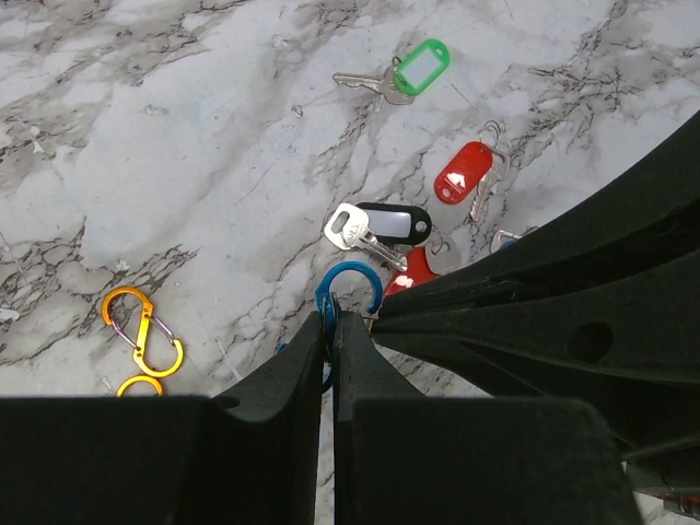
As far as I can tell, the black-tagged key located at x=385, y=228 is 24.6 cm from the camera.
Weighing pixel x=493, y=401 against pixel x=580, y=331 for camera distance, the nearer is pixel x=493, y=401.
Relative to the camera, pixel x=174, y=336 sits at a depth of 22.2 cm.
Of pixel x=165, y=350 and pixel x=592, y=259, the more distant from the viewpoint is pixel x=165, y=350.
Looking at pixel x=401, y=358 and pixel x=123, y=359, what sits nearer the lens is pixel x=123, y=359.
distance from pixel x=493, y=401 to the black-tagged key located at x=385, y=228 is roughly 21.5 cm
